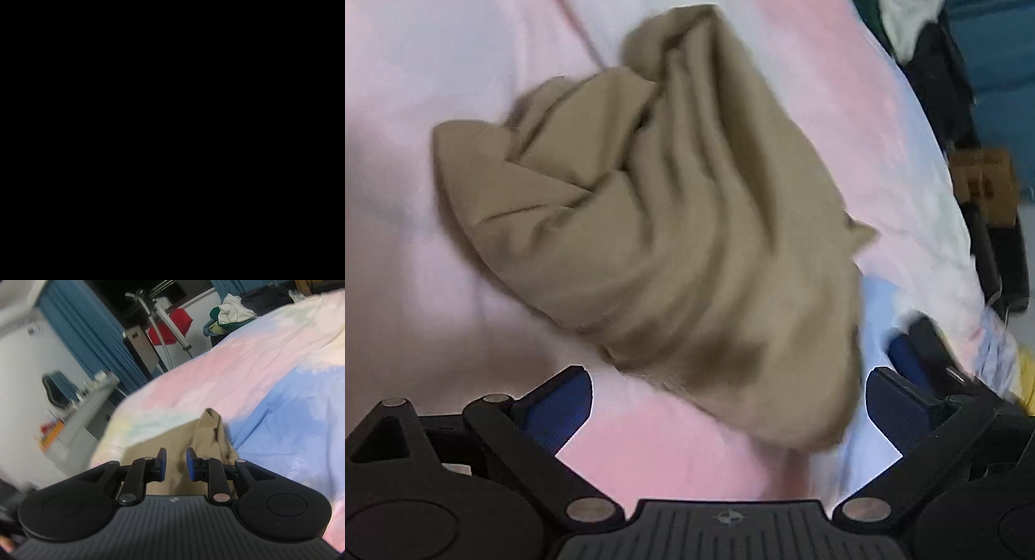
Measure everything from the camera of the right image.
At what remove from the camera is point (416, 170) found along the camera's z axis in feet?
0.430

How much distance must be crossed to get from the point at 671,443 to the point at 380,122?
17.8 cm

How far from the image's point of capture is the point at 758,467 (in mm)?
259

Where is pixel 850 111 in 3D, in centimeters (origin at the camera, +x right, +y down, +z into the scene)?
(16.5, -17.6, 44.9)

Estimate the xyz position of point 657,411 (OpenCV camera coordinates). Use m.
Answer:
(-0.015, 0.059, 0.205)

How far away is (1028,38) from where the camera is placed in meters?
1.256

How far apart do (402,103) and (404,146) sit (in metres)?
0.015

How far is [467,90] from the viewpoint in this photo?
146 millimetres

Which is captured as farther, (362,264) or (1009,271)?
(1009,271)

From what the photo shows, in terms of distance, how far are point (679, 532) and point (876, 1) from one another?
128.6 cm

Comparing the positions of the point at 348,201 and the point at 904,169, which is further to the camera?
the point at 904,169

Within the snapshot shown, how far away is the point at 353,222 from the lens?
4.51 inches

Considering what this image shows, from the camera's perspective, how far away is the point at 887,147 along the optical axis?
53.1 centimetres

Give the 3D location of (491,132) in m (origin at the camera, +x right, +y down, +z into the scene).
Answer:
(-0.067, -0.048, 0.142)

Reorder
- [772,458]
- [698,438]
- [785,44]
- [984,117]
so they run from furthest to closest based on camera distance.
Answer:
[984,117] → [785,44] → [772,458] → [698,438]

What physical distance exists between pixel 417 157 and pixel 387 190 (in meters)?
0.016

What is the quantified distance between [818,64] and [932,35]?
3.392 feet

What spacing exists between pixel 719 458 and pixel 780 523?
0.612 feet

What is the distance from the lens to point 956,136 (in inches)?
52.24

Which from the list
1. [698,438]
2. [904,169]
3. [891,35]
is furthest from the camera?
[891,35]

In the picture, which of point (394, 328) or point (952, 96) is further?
point (952, 96)

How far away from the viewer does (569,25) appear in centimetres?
18.4

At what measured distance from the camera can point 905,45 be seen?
1.047 m
